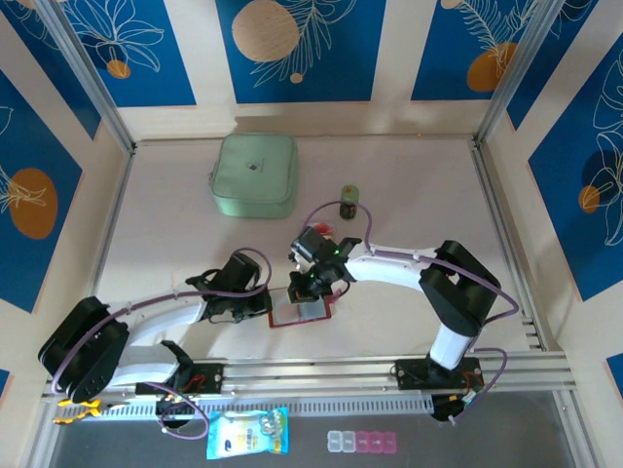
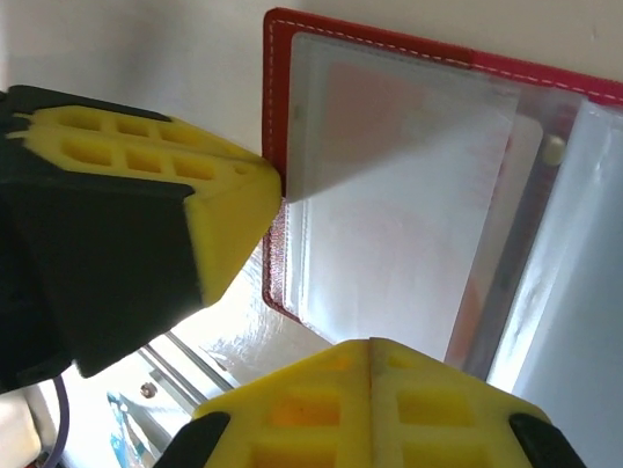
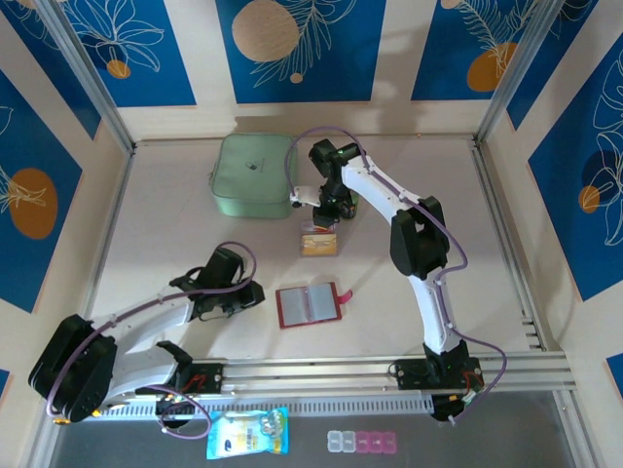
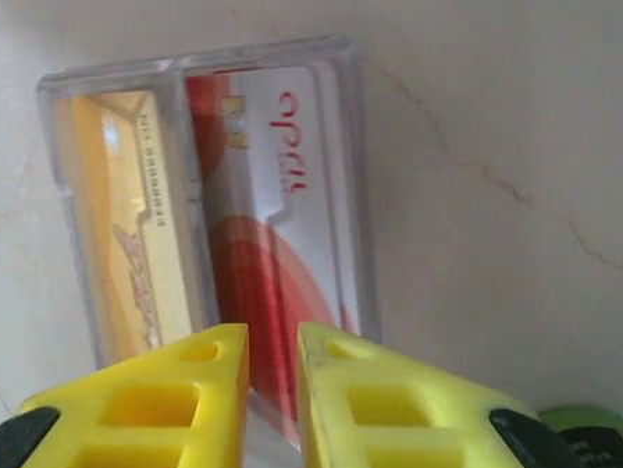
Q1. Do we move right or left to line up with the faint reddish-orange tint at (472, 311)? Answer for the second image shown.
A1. right

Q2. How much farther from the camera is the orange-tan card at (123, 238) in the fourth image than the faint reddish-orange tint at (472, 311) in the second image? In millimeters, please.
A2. 23 mm

